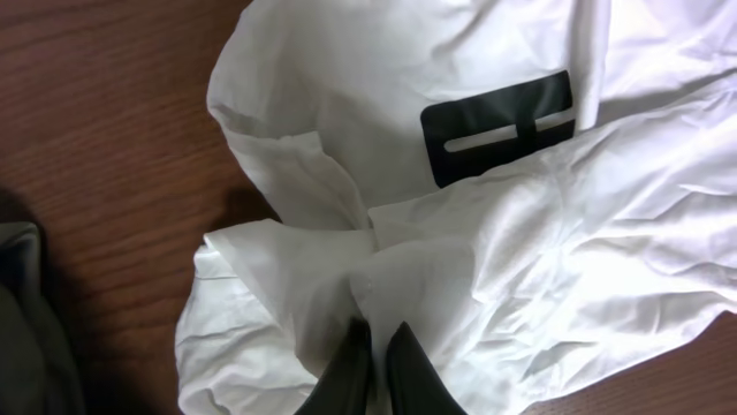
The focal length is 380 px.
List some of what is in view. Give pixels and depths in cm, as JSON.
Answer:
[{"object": "dark block lettering", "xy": [500, 127], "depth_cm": 21.1}]

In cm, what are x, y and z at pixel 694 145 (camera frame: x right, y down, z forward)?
(17.6, -3.4, 20.2)

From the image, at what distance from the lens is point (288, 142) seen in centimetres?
19.9

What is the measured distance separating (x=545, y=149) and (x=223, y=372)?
21.3 centimetres

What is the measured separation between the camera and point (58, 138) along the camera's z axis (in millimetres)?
216

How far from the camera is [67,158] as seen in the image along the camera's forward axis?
21.6cm

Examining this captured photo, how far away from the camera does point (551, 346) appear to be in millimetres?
210

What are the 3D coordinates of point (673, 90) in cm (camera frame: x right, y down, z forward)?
(17.0, -6.6, 20.9)

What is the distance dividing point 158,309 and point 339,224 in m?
0.117

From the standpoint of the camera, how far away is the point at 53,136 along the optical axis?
0.216 meters

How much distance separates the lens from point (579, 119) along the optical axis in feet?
0.673

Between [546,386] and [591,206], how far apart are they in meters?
0.104

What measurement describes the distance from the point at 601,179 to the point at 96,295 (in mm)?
292

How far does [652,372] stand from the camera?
0.710 ft

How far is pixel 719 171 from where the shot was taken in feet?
0.670
